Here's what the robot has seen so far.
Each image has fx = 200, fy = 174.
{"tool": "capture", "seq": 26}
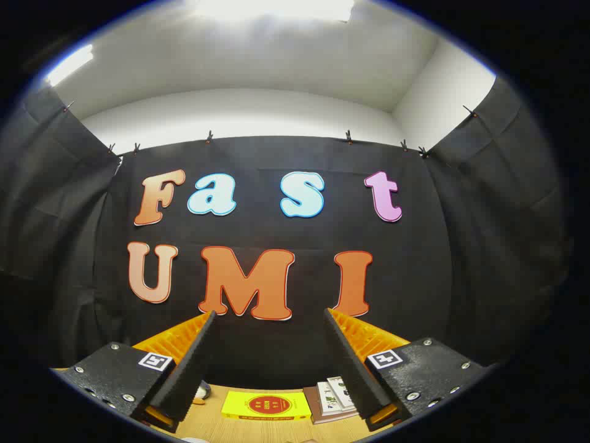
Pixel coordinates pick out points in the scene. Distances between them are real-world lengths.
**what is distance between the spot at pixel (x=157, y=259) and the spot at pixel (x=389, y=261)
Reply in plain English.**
Straight line: 1031 millimetres.

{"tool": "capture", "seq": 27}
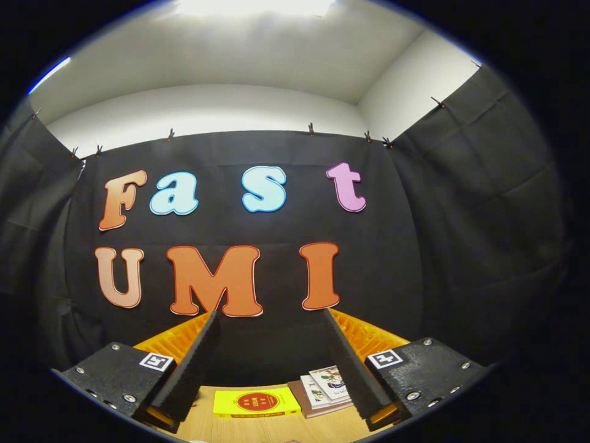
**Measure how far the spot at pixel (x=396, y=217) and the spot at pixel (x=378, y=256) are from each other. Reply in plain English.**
About 271 millimetres apart.

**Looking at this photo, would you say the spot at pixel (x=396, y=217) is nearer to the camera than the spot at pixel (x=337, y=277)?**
No

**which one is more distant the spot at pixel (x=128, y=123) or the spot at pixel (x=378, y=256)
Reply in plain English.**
The spot at pixel (x=128, y=123) sits farther back.

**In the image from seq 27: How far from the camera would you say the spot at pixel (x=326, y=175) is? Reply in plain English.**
That's 981 millimetres.

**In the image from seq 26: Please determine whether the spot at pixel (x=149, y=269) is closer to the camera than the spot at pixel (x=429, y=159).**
Yes

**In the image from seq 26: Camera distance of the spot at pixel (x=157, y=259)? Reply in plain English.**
Close to 747 millimetres.

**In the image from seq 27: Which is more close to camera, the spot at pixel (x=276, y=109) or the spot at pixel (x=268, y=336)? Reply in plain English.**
The spot at pixel (x=268, y=336) is nearer the lens.

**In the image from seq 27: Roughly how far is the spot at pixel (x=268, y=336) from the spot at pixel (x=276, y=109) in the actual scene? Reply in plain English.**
Around 2223 millimetres.

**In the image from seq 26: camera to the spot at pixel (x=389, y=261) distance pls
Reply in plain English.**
786 millimetres.

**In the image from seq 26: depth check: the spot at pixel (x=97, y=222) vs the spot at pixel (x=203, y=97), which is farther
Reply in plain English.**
The spot at pixel (x=203, y=97) lies farther out.

